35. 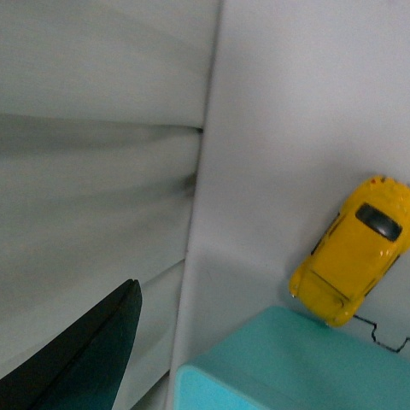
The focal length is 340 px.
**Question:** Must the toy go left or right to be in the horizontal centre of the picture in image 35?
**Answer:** Left

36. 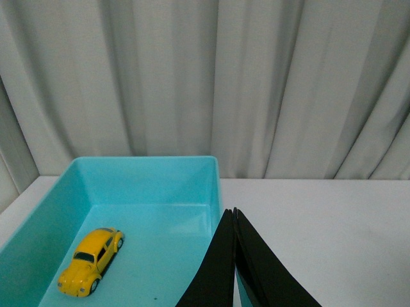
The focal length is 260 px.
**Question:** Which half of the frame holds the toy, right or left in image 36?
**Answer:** Left

